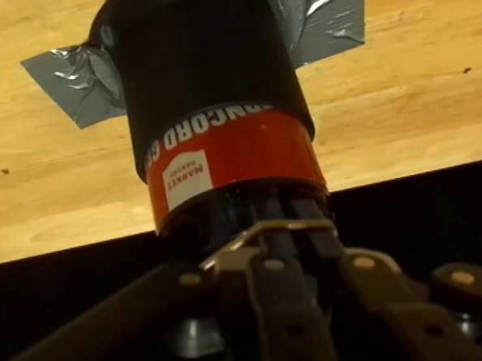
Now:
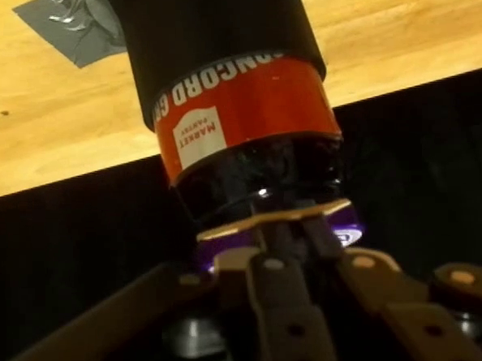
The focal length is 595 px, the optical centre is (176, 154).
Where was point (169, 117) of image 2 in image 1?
[160, 161]
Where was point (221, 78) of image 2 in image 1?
[210, 124]
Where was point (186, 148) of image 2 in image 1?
[173, 189]
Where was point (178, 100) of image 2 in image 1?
[169, 145]
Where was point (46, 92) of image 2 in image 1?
[47, 151]
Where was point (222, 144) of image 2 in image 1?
[209, 185]
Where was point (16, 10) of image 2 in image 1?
[24, 63]
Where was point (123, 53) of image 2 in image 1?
[123, 116]
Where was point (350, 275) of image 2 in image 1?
on the gripper
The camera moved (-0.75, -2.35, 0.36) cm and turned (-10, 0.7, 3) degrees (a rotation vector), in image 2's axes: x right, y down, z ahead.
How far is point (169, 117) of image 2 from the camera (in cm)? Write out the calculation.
In image 1: (160, 161)
Lens distortion: small
With the camera's turn undone = (160, 161) rotated by (10, -0.7, -3) degrees = (150, 57)
Shift in y = 57 - 117 = -60 px
Pixels from centre = 57 - 154 = -97 px
Depth = (focal length * move down - pixels from centre * move ahead) / shift = (595 * (-2.35) - (-97) * 0.36) / (-60) = (-1398.25 - (-34.92)) / (-60) = -1363.33 / (-60) = 22.7 cm
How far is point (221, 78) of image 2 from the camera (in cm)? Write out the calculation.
In image 1: (210, 124)
Lens distortion: small
With the camera's turn undone = (210, 124) rotated by (10, -0.7, -3) degrees = (199, 16)
Shift in y = 16 - 78 = -62 px
Pixels from centre = 16 - 154 = -138 px
Depth = (focal length * move down - pixels from centre * move ahead) / shift = (595 * (-2.35) - (-138) * 0.36) / (-62) = (-1398.25 - (-49.68)) / (-62) = -1348.57 / (-62) = 21.8 cm
